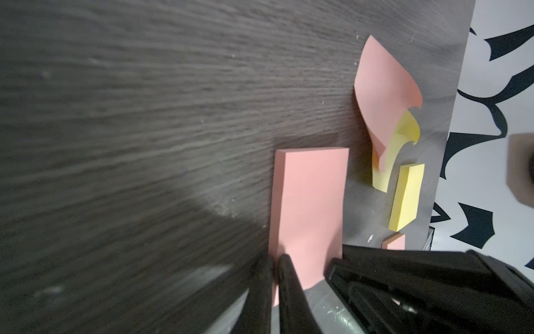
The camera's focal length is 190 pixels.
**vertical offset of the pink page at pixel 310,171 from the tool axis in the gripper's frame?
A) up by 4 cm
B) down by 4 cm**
A

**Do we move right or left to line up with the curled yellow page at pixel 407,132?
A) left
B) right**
B

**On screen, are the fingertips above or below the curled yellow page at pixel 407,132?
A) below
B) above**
A

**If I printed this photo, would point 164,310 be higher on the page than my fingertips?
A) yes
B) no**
B

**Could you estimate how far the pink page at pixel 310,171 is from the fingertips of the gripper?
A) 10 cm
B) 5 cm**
B

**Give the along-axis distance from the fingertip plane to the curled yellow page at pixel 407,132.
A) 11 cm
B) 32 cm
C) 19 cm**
A

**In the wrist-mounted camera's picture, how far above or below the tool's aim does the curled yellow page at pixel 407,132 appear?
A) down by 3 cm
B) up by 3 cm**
B

